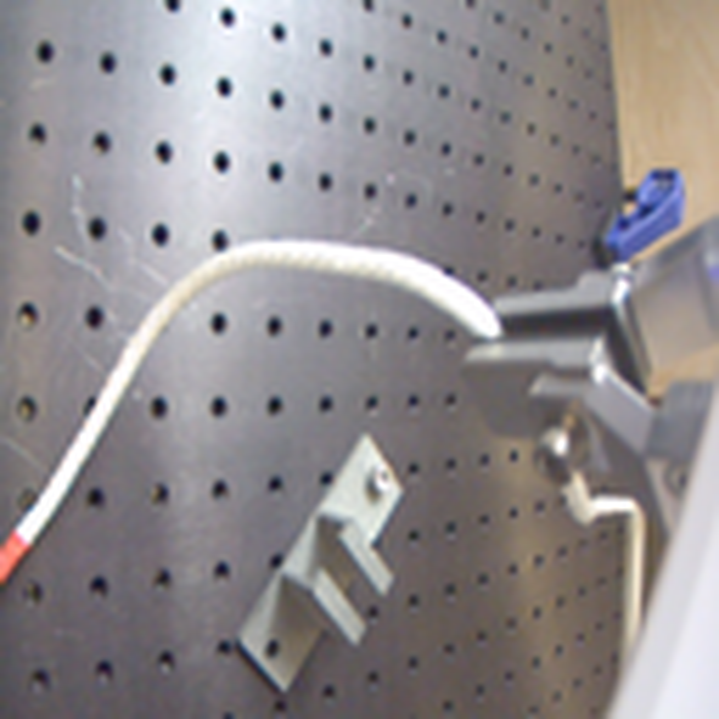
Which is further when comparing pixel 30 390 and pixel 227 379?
pixel 227 379

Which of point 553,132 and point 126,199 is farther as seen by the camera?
point 553,132

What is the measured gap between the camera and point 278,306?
0.25 metres

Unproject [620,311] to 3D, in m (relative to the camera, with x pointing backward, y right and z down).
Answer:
(-0.110, 0.051, -0.008)

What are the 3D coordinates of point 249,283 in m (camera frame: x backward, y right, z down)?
(-0.239, -0.047, -0.025)

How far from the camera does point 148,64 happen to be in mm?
212

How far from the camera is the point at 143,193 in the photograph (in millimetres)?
212

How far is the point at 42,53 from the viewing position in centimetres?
20.7

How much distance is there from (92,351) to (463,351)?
0.608 feet

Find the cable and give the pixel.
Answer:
(283,255)

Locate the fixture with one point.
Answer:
(334, 564)

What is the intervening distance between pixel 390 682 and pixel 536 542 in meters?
0.12

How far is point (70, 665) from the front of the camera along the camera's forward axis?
7.50 inches

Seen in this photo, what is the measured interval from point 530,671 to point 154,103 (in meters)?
0.32

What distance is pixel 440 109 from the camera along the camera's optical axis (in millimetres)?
303

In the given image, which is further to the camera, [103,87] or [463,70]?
[463,70]

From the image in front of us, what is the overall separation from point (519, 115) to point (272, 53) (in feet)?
0.55

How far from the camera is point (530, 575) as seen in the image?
0.34 meters

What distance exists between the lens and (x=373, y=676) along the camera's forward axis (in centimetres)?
27.5
